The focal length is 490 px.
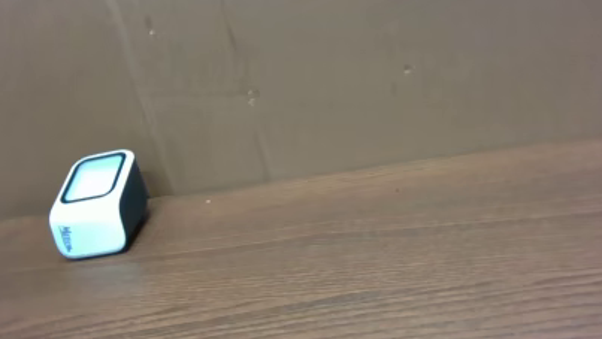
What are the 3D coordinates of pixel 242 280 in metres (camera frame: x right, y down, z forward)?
(-0.055, 0.104, 0.450)

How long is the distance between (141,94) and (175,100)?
0.05 metres

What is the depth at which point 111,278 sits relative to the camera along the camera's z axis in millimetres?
503

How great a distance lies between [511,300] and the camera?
35.5 cm

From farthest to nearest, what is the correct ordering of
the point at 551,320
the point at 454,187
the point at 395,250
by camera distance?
the point at 454,187
the point at 395,250
the point at 551,320

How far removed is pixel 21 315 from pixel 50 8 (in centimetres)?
37.7

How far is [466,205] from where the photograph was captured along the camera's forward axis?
19.32 inches

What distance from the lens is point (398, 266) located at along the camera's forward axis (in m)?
0.42

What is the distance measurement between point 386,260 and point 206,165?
322 millimetres

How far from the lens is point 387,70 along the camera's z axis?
0.57 metres

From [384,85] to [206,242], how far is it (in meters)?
0.28

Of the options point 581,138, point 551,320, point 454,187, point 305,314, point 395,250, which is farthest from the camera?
point 581,138

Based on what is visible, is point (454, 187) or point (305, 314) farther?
point (454, 187)

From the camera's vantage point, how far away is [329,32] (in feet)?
1.86

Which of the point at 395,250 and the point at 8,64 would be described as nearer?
the point at 395,250

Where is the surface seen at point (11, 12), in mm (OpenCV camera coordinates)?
(-373, -201, 615)

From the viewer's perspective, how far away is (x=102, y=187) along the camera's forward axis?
56.2 cm

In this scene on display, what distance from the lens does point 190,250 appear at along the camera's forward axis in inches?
20.60

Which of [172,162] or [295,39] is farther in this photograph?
[172,162]

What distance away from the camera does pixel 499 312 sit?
34.6 cm

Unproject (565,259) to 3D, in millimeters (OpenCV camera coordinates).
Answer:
(208, 71, 386)

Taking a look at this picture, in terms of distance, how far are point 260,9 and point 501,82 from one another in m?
0.29

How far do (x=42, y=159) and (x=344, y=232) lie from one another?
48.3 cm
